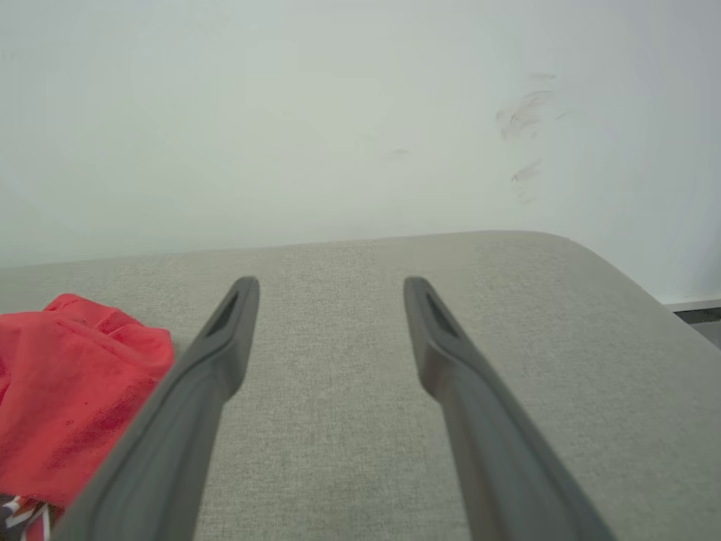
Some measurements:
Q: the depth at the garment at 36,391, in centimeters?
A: 16.6 cm.
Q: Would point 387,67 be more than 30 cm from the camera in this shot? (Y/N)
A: Y.
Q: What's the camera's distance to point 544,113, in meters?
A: Around 0.576 m.
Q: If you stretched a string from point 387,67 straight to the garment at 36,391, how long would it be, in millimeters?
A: Roughly 535 mm in a straight line.
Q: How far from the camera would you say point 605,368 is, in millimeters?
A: 285 mm.
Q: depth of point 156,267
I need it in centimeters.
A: Its depth is about 41.9 cm.
